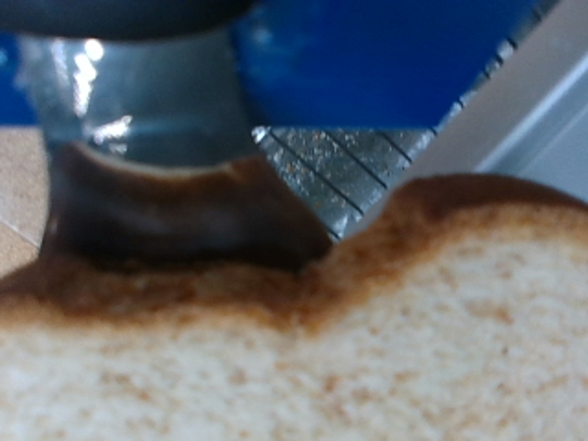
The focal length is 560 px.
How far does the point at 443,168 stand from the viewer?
172 millimetres

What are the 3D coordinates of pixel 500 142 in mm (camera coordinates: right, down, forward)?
(58, -22, 166)

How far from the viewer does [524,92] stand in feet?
0.547

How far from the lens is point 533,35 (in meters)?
0.171

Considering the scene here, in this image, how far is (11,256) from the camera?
1.321ft

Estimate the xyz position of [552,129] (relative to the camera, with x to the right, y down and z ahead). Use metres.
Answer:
(0.073, -0.026, 0.166)

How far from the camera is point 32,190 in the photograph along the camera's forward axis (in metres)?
0.387

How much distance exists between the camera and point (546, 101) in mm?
163

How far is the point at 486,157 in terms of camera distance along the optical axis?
16.7 centimetres

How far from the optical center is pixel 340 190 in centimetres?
32.0

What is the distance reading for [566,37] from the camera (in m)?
0.164

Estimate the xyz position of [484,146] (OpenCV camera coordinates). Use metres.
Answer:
(0.054, -0.021, 0.168)
